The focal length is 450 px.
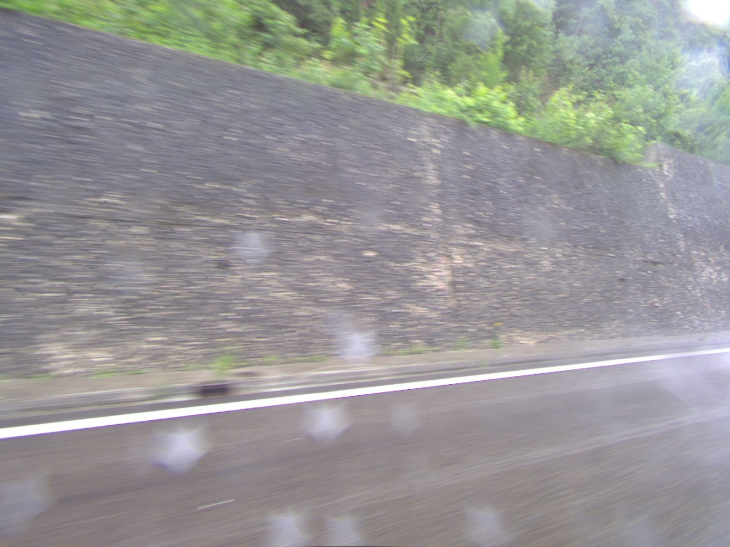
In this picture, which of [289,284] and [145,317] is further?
[289,284]

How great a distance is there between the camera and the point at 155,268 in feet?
21.2

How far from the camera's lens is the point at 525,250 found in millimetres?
10638

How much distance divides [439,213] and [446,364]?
336 cm

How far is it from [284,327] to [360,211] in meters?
2.71

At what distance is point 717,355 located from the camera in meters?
9.01

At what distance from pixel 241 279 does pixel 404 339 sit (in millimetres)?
3149

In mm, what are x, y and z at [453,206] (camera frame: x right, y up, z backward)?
(1925, 1409, -9842)

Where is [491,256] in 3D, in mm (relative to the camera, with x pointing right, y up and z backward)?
(2810, 354, -10092)

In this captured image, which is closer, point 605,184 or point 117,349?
point 117,349

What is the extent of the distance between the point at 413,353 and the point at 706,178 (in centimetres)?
1590

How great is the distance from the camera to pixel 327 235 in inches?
318

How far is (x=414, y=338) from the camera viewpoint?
8.40 metres

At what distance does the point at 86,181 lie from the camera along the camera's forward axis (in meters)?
6.33

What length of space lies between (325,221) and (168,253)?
272 centimetres

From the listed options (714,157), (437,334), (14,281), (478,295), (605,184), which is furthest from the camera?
(714,157)

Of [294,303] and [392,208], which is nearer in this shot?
[294,303]

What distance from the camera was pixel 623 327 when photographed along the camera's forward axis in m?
11.9

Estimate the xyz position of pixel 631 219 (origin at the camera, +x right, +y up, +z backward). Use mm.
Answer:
(7909, 1535, -13542)

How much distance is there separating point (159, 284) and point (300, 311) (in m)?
2.19

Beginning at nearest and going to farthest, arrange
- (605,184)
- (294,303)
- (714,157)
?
(294,303) → (605,184) → (714,157)

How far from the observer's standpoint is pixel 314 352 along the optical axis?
7.34 m

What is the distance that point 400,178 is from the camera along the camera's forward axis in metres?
9.31
